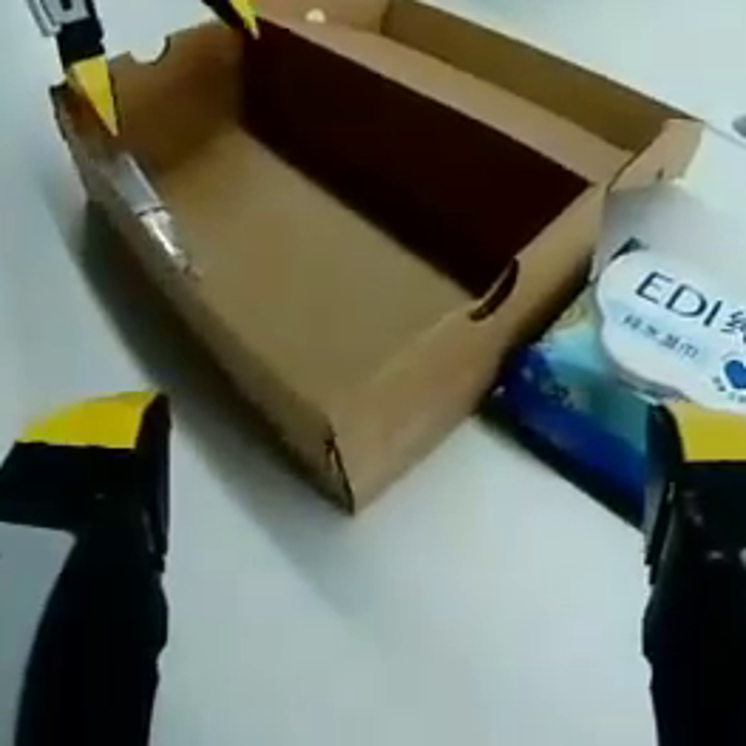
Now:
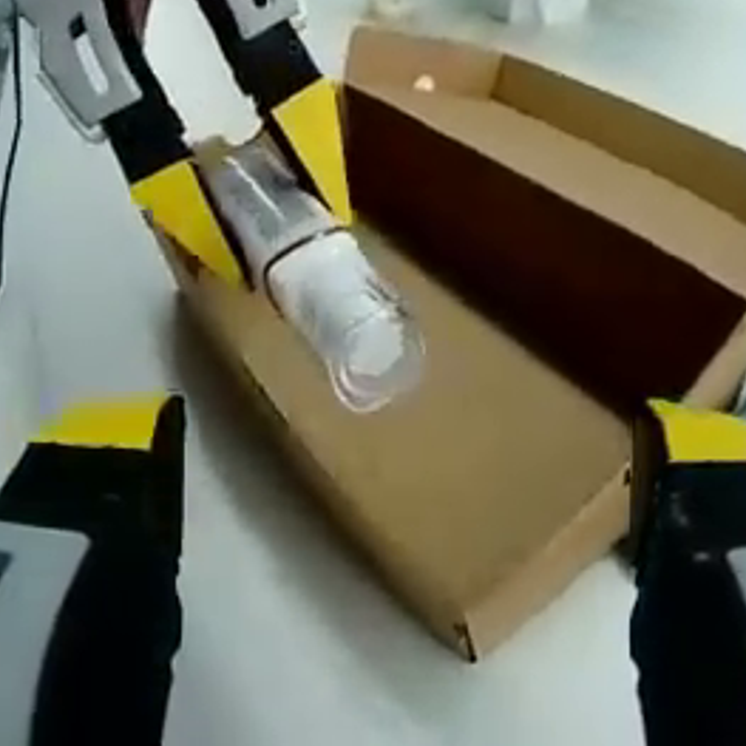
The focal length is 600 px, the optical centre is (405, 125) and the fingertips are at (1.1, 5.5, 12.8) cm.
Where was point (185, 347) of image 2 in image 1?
[89, 231]
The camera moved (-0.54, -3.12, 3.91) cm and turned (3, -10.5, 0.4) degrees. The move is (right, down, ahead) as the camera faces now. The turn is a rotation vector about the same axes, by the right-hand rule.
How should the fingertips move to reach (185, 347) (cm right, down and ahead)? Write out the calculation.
In image 1: (89, 231)
Lens distortion: too large to triangulate
Depth ≈ 31.7 cm
Right of the camera ≈ -12.9 cm
Down from the camera ≈ 13.0 cm
From the fingertips = (right, down, depth) - fingertips = (-12.9, 13.0, 31.7) - (1.1, 5.5, 12.8) = (-14.0, 7.5, 18.9) cm
Is that point where the fingertips would close? no
